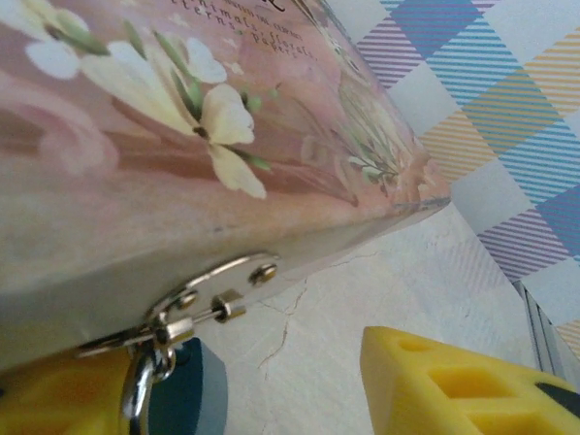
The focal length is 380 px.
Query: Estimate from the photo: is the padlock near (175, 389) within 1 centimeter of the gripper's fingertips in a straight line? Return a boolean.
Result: false
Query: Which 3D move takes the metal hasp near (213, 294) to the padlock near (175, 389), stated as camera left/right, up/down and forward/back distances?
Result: left by 1.1 centimeters; down by 2.6 centimeters; forward by 1.4 centimeters
